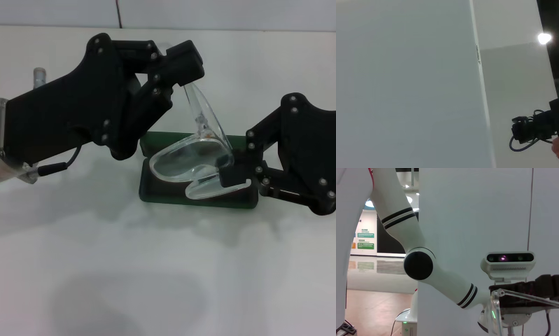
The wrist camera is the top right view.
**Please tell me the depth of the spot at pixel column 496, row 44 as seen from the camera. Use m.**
1.960 meters

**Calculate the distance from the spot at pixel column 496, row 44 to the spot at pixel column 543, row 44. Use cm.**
21.3 centimeters

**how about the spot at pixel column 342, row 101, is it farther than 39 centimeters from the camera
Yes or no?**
Yes

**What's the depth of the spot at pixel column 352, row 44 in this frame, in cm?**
93.0 centimeters

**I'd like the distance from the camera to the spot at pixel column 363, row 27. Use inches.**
37.3 inches

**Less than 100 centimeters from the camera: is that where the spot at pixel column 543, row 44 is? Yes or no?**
No

